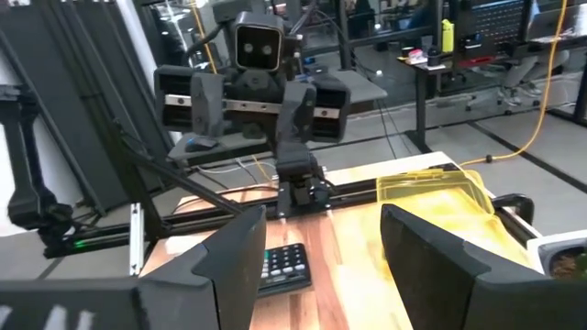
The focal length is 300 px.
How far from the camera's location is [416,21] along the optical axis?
3.294 meters

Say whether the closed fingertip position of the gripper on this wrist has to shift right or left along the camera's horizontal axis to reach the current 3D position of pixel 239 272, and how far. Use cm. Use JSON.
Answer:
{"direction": "left", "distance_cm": 2.5}

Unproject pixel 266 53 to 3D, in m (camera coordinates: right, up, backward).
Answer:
(-0.032, 0.108, -0.289)

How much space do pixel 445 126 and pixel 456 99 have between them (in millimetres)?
629

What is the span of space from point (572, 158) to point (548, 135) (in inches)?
17.32

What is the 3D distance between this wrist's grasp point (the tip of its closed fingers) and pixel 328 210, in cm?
59.0

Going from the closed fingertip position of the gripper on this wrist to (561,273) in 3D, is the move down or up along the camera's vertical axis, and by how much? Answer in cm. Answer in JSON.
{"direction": "down", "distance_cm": 9.3}

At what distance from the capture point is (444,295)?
68 millimetres

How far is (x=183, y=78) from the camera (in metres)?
0.292

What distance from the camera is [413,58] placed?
251.0 centimetres

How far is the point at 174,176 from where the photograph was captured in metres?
0.637

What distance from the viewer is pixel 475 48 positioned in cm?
200.1

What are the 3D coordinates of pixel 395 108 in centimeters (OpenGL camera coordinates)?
(118.6, 69.2, -365.8)

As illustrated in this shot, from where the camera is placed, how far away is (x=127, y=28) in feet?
9.493

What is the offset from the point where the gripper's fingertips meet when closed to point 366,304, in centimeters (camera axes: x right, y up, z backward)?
(9.3, -19.8, -34.8)

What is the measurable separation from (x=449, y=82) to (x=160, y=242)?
11.971ft

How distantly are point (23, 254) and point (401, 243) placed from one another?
10.108ft

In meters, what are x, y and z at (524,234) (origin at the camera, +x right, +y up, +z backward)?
(0.387, -0.120, -0.508)

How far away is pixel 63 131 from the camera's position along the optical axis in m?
2.473

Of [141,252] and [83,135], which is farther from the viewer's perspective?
[83,135]

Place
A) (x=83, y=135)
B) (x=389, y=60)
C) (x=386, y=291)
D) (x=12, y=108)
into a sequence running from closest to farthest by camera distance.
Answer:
(x=386, y=291), (x=12, y=108), (x=83, y=135), (x=389, y=60)

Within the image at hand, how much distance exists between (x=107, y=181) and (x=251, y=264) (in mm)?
3159

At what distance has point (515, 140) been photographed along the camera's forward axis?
2554 mm

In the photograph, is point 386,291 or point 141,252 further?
point 141,252

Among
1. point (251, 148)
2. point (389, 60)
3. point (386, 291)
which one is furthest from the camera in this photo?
point (389, 60)

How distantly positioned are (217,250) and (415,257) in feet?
0.170

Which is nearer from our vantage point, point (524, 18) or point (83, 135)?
point (524, 18)
